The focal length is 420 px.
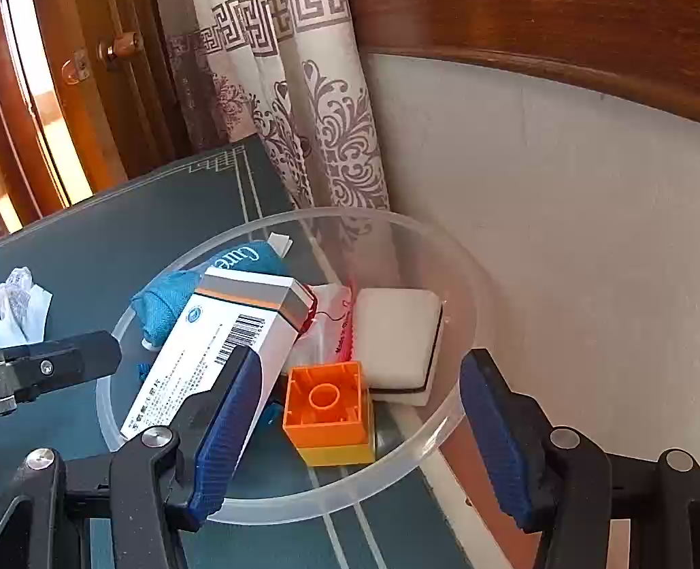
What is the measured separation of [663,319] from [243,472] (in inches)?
7.44

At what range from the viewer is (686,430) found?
0.094 metres

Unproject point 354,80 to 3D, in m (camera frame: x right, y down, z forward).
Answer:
(0.002, -0.133, 0.251)

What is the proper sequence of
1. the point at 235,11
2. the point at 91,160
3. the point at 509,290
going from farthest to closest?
the point at 91,160 → the point at 235,11 → the point at 509,290

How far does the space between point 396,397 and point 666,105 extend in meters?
0.164

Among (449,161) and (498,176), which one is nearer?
(498,176)

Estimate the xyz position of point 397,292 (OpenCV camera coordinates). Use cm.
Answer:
(2.6, 0.4, 22.7)

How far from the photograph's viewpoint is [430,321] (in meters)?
0.206

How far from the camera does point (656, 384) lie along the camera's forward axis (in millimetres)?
107

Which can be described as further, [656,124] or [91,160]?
[91,160]

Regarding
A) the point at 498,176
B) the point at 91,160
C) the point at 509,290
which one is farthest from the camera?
the point at 91,160

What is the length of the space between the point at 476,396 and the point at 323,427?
0.248 ft

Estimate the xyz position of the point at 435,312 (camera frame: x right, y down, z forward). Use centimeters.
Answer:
(4.3, 1.5, 21.0)

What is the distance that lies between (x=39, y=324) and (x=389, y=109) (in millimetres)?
326

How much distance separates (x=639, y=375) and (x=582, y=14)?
11.3 cm

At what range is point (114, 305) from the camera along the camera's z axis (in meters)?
0.323

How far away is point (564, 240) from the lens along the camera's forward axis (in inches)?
5.50

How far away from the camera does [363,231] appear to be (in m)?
0.294

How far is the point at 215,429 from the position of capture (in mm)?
82

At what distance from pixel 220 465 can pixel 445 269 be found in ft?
0.609

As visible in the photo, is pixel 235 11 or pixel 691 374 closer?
pixel 691 374

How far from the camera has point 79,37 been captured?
0.521m

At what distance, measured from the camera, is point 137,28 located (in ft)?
2.305
